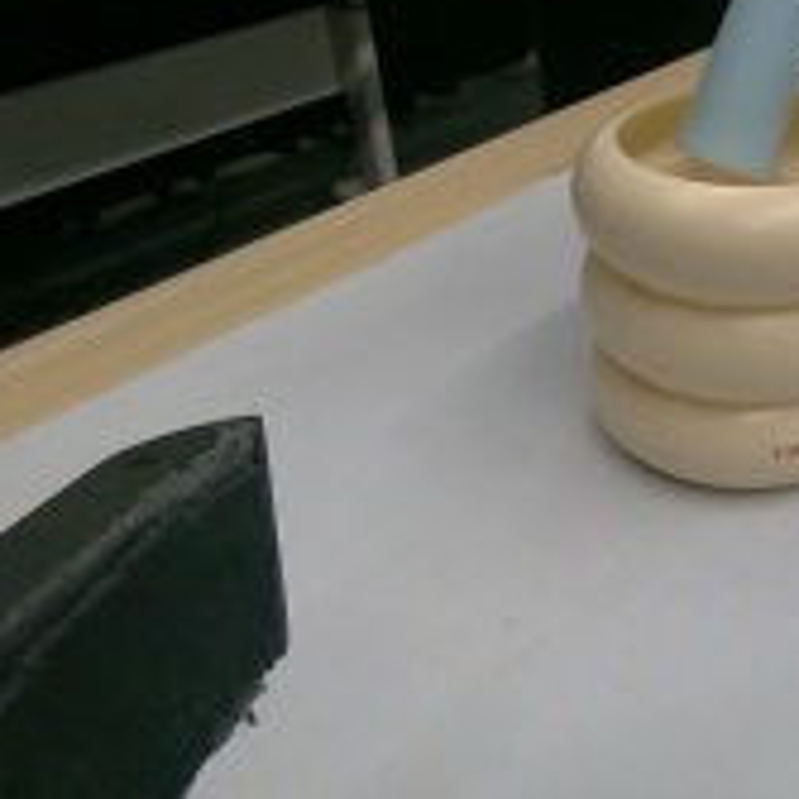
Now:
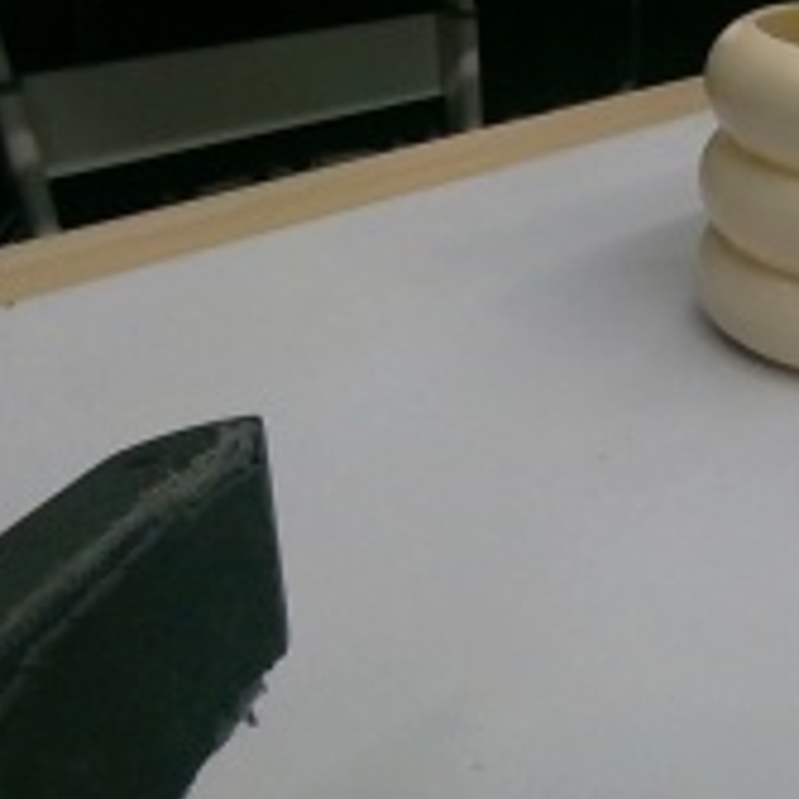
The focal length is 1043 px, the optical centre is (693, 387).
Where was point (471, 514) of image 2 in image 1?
[376, 715]
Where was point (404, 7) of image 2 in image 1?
[289, 4]
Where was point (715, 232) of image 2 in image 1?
[603, 352]
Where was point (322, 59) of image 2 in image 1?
[210, 70]
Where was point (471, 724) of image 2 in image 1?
out of view
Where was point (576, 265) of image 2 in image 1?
[471, 373]
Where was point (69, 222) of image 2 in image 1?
out of view
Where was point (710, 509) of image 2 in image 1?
[624, 673]
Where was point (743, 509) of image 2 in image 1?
[659, 667]
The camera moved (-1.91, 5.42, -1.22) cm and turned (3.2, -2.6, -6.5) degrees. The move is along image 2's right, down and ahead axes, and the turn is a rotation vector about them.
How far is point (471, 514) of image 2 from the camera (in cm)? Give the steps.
In image 1: (376, 715)
Lens distortion: small
Without the rotation = (376, 715) rotated by (-3.2, 2.6, 6.5) degrees = (383, 739)
Shift in y = 739 - 514 = 225 px
Pixels from centre = 739 - 387 = 352 px
Depth = (focal length · move down - pixels from centre · move ahead) / shift = (1043 · 5.42 - 352 · (-1.22)) / 225 = (5653.06 - (-429.44)) / 225 = 6082.5 / 225 = 27.0 cm
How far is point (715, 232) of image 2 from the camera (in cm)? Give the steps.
In image 1: (603, 352)
Lens distortion: small
Without the rotation = (603, 352) rotated by (-3.2, 2.6, 6.5) degrees = (652, 403)
Shift in y = 403 - 232 = 171 px
Pixels from centre = 403 - 387 = 16 px
Depth = (focal length · move down - pixels from centre · move ahead) / shift = (1043 · 5.42 - 16 · (-1.22)) / 171 = (5653.06 - (-19.52)) / 171 = 5672.58 / 171 = 33.2 cm
